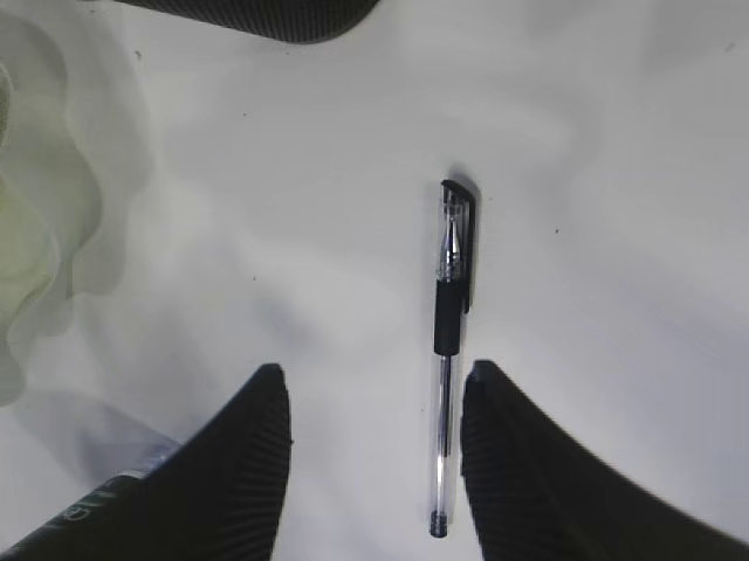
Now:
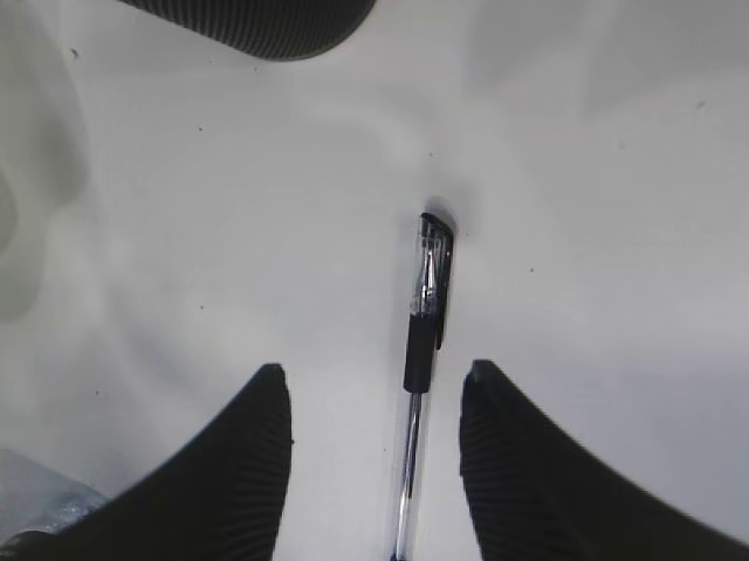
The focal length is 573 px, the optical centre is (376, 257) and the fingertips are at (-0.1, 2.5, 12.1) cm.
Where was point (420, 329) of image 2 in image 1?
[446, 295]
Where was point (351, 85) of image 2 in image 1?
[373, 61]
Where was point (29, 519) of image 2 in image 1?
[126, 465]
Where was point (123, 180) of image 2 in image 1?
[183, 167]
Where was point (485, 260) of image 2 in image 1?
[508, 224]
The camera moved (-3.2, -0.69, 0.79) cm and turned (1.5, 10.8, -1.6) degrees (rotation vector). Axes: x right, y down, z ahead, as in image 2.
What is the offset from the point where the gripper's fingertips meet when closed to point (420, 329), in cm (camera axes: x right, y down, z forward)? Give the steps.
In image 1: (446, 295)
Lens distortion: small
Without the rotation = (446, 295) rotated by (-1.5, -10.8, 1.6) degrees = (336, 310)
Shift in x = 336 - 420 = -84 px
Pixels from centre = 336 - 376 = -40 px
Depth = (focal length * move right - pixels from centre * move ahead) / shift = (573 * (-3.2) - (-40) * 0.79) / (-84) = (-1833.6 - (-31.6)) / (-84) = -1802 / (-84) = 21.5 cm
Right of the camera = (x - centre x) * depth / focal length = (420 - 376) * 21.5 / 573 = 1.7 cm
Down from the camera = (y - centre y) * depth / focal length = (329 - 257) * 21.5 / 573 = 2.7 cm
Offset = (right, down, depth) - fingertips = (1.7, 2.7, 21.5) - (-0.1, 2.5, 12.1) = (1.8, 0.2, 9.4) cm
Would the fingertips close on that exact spot? no
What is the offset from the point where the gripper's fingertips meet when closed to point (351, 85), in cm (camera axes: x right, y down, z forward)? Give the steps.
In image 1: (373, 61)
Lens distortion: small
Without the rotation = (373, 61) rotated by (-1.5, -10.8, 1.6) degrees = (269, 73)
Shift in x = 269 - 351 = -82 px
Pixels from centre = 269 - 376 = -107 px
Depth = (focal length * move right - pixels from centre * move ahead) / shift = (573 * (-3.2) - (-107) * 0.79) / (-82) = (-1833.6 - (-84.53)) / (-82) = -1749.07 / (-82) = 21.3 cm
Right of the camera = (x - centre x) * depth / focal length = (351 - 376) * 21.3 / 573 = -0.9 cm
Down from the camera = (y - centre y) * depth / focal length = (85 - 257) * 21.3 / 573 = -6.4 cm
Offset = (right, down, depth) - fingertips = (-0.9, -6.4, 21.3) - (-0.1, 2.5, 12.1) = (-0.8, -8.9, 9.2) cm
Would the fingertips close on that exact spot? no
